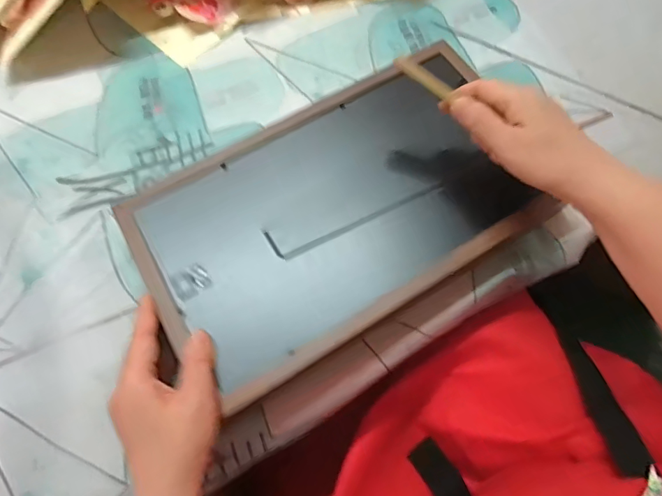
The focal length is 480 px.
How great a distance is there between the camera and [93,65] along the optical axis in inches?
20.68

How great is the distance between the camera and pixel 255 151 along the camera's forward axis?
17.03 inches

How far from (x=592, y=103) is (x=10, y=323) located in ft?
1.936

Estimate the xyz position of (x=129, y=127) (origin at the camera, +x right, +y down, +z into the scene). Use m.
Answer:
(-0.205, -0.126, 0.493)

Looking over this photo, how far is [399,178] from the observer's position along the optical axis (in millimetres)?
412

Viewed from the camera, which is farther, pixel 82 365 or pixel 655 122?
pixel 655 122

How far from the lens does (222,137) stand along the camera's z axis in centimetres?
48.9

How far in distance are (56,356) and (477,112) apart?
38.5cm

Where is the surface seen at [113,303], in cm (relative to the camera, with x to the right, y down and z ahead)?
(-18.6, 4.5, 42.8)

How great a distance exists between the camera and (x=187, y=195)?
1.363ft

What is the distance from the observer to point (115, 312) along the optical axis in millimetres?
425

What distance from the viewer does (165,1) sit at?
0.534 meters

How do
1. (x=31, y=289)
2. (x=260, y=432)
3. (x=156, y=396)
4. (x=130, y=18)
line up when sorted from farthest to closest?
(x=130, y=18)
(x=31, y=289)
(x=260, y=432)
(x=156, y=396)

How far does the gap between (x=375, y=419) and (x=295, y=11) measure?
0.456 m

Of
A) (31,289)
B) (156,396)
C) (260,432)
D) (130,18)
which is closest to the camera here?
(156,396)

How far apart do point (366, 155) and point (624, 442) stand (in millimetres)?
322

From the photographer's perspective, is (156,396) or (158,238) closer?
(156,396)

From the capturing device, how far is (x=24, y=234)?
1.483 feet

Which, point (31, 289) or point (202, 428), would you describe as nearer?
point (202, 428)

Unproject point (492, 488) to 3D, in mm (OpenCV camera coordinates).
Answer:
(147, 215, 455)

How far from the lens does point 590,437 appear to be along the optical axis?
424 mm

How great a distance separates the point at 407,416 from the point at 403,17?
43.8 cm

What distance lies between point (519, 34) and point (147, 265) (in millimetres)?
469
